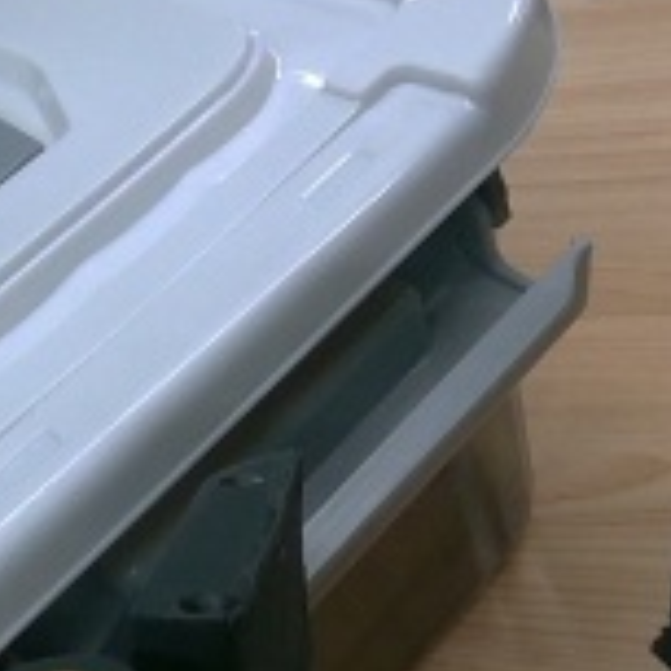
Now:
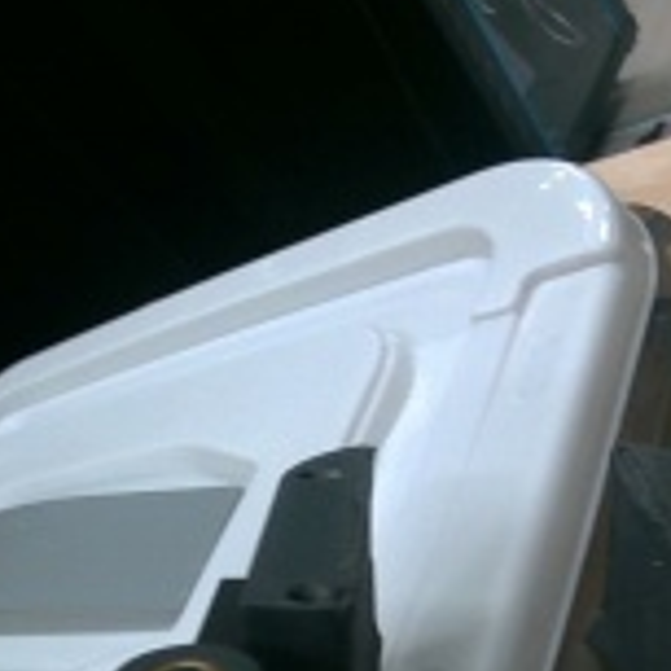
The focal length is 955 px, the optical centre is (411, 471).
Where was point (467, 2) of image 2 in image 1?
out of view
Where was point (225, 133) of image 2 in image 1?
out of view
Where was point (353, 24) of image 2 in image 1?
out of view
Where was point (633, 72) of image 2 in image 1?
out of view
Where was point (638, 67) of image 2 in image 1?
out of view
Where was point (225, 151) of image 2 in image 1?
out of view
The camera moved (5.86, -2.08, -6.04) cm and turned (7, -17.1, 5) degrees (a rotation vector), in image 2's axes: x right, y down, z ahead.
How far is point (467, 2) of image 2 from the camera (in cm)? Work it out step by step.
In image 1: out of view, so can't triangulate
Depth by eye ~ 144.7 cm
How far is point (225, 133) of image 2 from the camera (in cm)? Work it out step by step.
In image 1: out of view, so can't triangulate
Depth by eye ~ 145.1 cm
